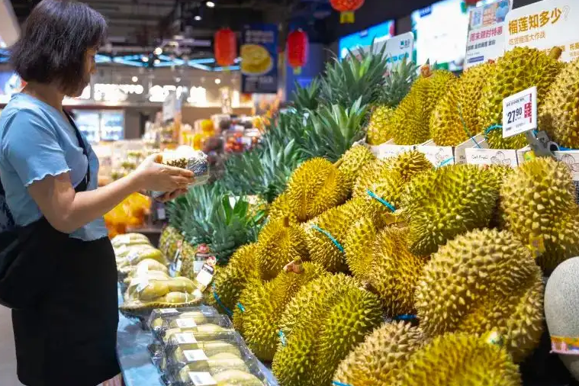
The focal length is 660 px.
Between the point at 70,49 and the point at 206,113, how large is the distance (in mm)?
6616

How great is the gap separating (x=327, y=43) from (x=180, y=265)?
14.8 metres

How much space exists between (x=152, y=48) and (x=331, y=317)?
21.3 metres

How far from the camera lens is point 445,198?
1.56 meters

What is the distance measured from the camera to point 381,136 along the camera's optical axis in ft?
8.23

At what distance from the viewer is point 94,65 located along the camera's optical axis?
1.95 m

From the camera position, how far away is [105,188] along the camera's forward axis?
1.72 meters

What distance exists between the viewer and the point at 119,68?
25.4 m

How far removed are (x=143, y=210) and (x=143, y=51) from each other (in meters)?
18.7

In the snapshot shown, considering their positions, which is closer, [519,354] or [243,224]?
[519,354]

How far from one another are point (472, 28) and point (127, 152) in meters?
4.71

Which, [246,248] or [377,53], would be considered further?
[377,53]

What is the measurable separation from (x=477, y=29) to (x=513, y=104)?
3.08 ft

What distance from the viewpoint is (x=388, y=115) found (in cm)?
255

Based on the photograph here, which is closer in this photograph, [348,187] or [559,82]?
[559,82]

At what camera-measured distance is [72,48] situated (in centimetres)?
178

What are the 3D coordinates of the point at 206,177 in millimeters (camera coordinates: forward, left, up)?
(2160, 274, 51)

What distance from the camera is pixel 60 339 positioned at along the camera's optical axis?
1.83 metres

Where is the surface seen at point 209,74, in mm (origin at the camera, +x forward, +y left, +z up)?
(25565, 3120, 4614)

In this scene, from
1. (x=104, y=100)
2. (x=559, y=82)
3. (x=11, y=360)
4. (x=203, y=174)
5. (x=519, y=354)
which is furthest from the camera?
(x=104, y=100)

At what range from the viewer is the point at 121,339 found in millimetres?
2286

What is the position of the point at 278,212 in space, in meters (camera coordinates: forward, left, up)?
(2.51, 0.04, -0.07)

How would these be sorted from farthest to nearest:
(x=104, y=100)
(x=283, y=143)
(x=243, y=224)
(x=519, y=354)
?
(x=104, y=100)
(x=283, y=143)
(x=243, y=224)
(x=519, y=354)
